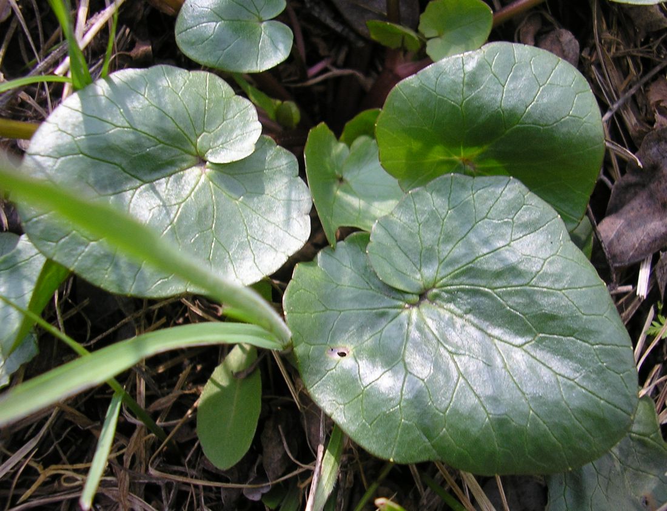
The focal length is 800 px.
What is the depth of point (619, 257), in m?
0.21
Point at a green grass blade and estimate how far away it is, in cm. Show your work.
Position in the image: (101, 452)
Edge pixels: (84, 510), (119, 393)
Apparent size = √((119 - 84)² + (510 - 393)²) = 122 px
Actual size ≈ 2.2 cm
Depth = focal length × actual size / apparent size = 800 × 2.2 / 122 = 14.4 cm
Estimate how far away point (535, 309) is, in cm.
17.0
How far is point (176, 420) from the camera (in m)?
0.20
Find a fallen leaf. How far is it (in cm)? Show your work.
Position in the image: (561, 45)
Edge pixels: (542, 35), (578, 54)
Apparent size = √((578 - 542)² + (54 - 35)²) = 41 px
Actual size ≈ 1.1 cm
Depth = focal length × actual size / apparent size = 800 × 1.1 / 41 = 21.5 cm
